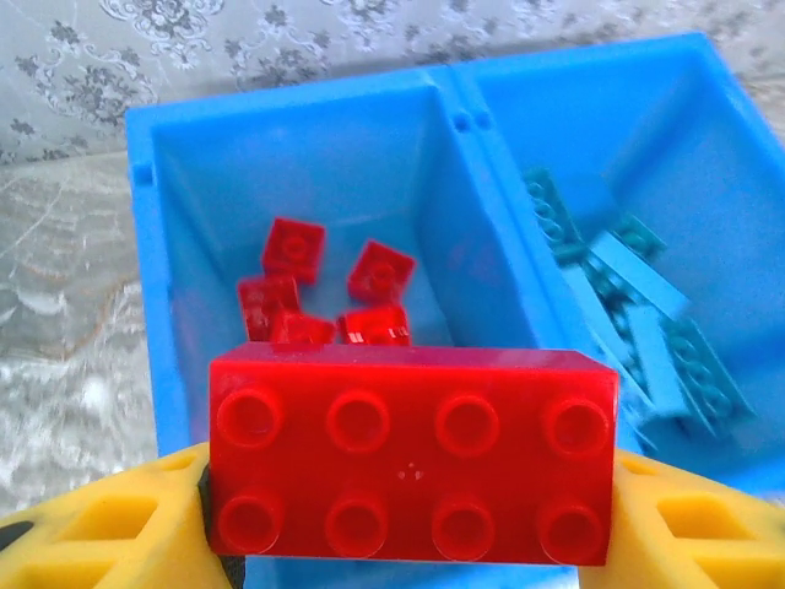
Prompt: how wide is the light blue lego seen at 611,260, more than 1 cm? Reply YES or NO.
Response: YES.

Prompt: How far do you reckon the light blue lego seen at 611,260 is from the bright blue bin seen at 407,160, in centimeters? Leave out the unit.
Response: 13.8

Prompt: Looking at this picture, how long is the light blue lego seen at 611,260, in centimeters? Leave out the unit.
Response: 6.5

